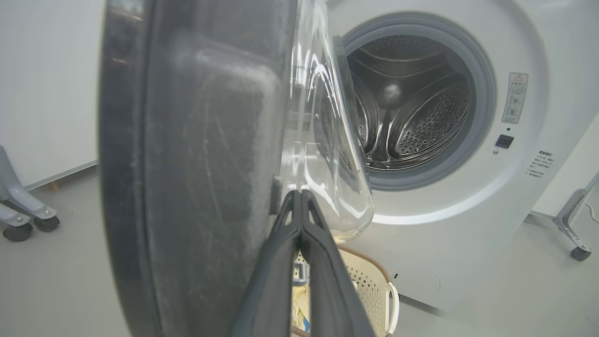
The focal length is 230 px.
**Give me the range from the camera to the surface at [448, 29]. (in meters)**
0.352

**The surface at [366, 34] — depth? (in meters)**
0.398

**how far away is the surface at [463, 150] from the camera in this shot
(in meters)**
0.412

